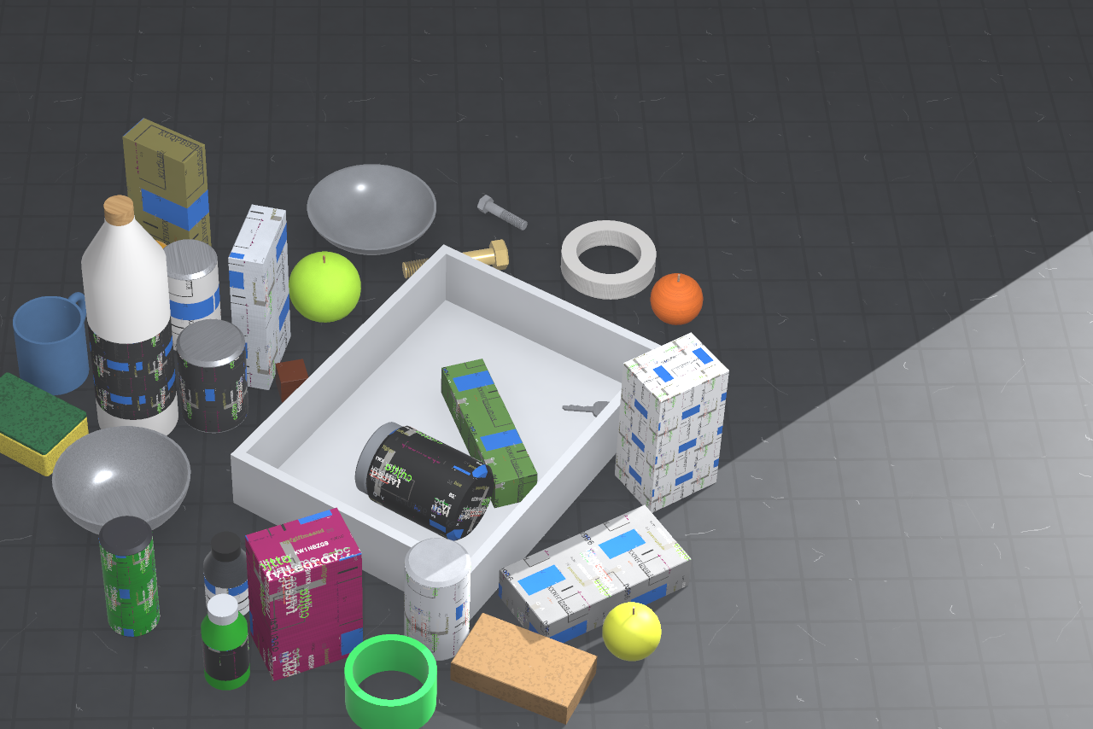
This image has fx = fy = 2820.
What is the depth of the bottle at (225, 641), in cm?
282.0
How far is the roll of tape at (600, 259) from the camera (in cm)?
327.0
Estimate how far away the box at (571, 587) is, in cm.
297.8
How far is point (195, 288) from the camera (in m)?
3.106
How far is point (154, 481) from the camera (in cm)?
302.9
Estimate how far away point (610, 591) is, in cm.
289.7
